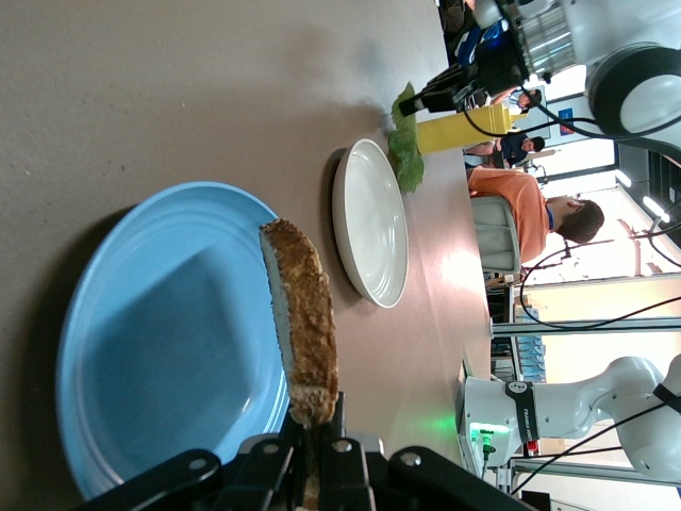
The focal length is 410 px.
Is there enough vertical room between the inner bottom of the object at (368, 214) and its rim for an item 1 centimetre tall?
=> Yes
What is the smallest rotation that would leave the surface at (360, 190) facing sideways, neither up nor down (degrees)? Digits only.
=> 87
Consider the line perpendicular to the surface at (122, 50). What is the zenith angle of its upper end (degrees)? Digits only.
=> 0
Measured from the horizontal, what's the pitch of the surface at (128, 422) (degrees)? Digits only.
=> 2
